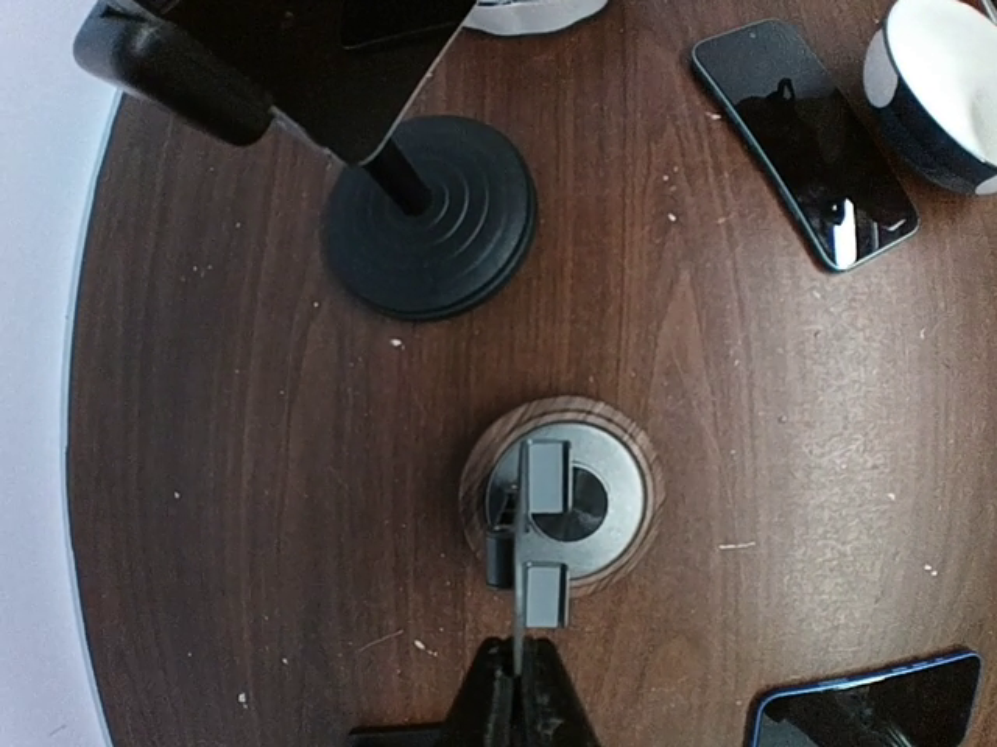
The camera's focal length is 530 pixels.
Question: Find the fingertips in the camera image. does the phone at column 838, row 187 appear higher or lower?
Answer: Higher

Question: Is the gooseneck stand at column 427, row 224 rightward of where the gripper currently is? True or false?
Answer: False

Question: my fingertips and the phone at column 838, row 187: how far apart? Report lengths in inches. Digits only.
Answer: 10.4

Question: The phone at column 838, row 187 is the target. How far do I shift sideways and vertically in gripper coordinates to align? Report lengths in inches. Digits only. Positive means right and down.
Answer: [+6.5, -3.6]

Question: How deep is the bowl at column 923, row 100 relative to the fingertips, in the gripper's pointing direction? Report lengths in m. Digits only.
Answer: 0.141

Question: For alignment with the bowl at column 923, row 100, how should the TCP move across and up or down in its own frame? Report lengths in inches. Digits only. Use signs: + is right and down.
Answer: [+7.2, -5.5]

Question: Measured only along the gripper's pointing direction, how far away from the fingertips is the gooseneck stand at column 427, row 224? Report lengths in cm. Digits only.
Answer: 19.1

